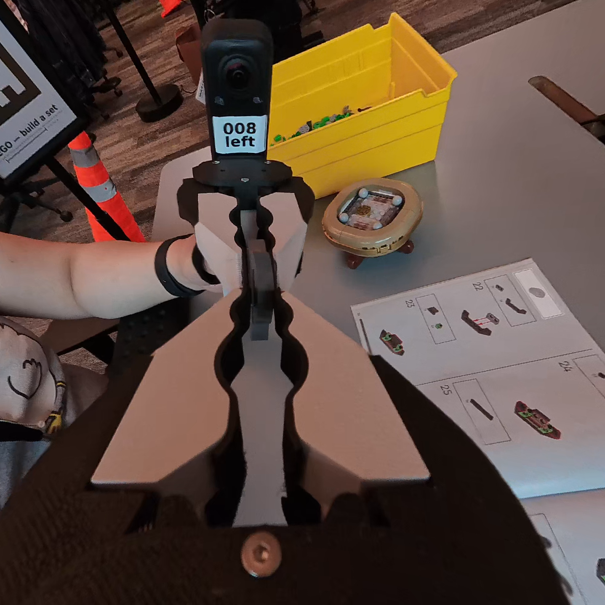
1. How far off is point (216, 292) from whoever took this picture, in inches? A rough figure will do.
Approximately 17 inches
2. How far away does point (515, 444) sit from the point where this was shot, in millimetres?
Approximately 260 millimetres
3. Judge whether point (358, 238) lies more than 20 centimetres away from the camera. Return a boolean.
True
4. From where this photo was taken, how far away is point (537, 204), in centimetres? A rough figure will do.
Approximately 39 centimetres
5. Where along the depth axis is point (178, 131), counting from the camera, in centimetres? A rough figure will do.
Approximately 234 centimetres
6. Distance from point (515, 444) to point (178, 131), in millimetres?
Approximately 2653 millimetres
